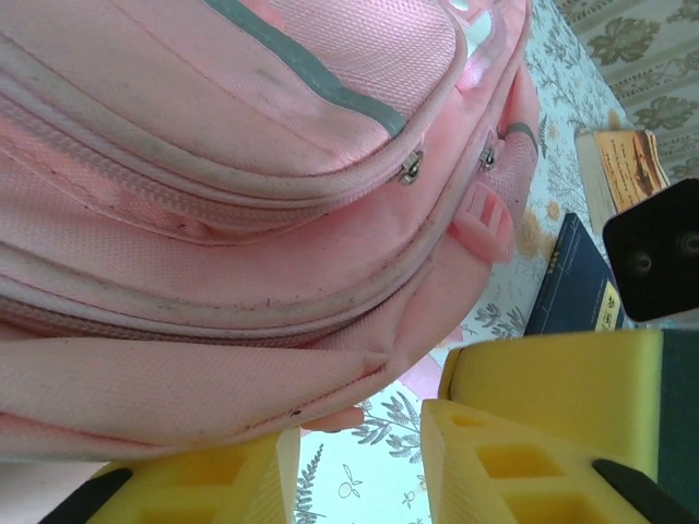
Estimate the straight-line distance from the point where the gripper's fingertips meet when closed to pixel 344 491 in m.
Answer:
0.163

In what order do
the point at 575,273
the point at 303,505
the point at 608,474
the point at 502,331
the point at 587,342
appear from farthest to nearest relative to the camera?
the point at 575,273
the point at 502,331
the point at 303,505
the point at 587,342
the point at 608,474

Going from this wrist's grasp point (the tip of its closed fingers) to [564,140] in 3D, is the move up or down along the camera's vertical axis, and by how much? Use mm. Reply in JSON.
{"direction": "up", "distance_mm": 159}

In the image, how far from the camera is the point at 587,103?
1.556 ft

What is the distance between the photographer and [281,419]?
7.3 cm

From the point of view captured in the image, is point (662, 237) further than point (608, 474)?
Yes

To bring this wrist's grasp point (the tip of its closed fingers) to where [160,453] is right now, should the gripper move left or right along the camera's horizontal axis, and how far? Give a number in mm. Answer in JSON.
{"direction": "left", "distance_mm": 32}

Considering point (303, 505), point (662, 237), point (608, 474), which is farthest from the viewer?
point (303, 505)

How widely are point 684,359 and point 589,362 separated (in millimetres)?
17

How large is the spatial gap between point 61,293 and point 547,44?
0.494m

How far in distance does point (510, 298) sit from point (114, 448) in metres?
0.326

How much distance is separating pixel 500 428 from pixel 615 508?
2.3 cm

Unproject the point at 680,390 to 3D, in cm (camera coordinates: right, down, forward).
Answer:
(5.9, 2.3, 7.6)

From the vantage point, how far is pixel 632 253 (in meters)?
0.154

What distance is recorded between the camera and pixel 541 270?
37.8 cm

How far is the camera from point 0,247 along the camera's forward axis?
2.55 inches

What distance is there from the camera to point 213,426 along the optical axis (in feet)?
0.215

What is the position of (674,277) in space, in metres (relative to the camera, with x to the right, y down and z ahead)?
(0.107, 0.005, 0.141)

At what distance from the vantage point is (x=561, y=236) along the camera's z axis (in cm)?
39.8

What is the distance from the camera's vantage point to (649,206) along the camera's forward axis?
14.9 cm

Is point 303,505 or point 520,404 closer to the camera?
point 520,404

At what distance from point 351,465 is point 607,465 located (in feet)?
0.637

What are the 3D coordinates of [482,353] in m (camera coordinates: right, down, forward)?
(0.028, 0.020, 0.092)

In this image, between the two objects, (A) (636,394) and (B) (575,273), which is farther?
(B) (575,273)

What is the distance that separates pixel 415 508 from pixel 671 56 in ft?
1.881

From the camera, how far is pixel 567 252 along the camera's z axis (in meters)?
0.393

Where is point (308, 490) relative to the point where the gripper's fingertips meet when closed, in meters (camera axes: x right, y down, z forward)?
(-0.025, 0.082, 0.123)
